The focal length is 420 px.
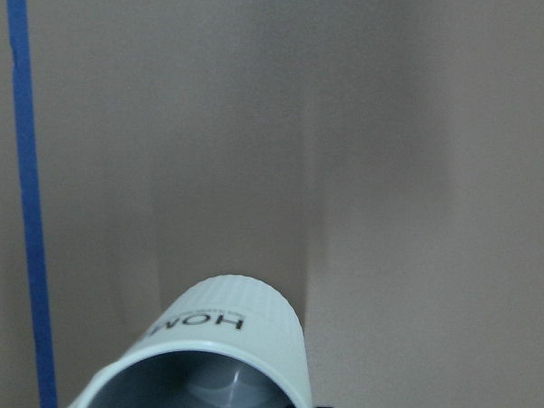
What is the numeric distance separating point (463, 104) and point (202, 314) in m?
0.166

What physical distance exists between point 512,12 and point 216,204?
0.180m

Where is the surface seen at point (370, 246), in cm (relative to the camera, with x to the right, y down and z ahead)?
(5.3, 2.3, 22.2)

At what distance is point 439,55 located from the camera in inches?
8.30

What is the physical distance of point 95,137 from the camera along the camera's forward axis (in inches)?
8.56

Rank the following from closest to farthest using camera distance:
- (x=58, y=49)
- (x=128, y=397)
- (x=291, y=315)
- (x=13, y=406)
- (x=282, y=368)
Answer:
(x=282, y=368), (x=128, y=397), (x=291, y=315), (x=58, y=49), (x=13, y=406)

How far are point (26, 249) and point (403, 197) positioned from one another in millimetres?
203

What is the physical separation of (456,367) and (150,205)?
0.189 metres

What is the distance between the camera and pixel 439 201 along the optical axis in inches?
8.63

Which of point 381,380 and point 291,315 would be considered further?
point 381,380

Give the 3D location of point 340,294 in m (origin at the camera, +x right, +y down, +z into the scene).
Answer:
(0.037, 0.049, 0.225)

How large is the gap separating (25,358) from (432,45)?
27.5 cm

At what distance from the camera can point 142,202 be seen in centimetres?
22.1

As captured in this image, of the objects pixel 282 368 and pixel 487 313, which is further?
pixel 487 313

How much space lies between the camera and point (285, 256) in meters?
0.223

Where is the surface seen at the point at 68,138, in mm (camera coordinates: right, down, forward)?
(-106, -34, 218)

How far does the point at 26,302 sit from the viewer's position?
0.747ft

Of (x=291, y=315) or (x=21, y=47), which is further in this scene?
(x=21, y=47)

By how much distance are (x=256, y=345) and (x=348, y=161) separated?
11.5 cm

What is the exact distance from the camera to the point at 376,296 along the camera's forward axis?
0.739 ft

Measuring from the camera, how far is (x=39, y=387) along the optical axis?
9.18 inches

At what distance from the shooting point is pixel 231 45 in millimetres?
211

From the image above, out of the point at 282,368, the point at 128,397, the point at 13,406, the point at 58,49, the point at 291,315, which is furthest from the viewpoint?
the point at 13,406
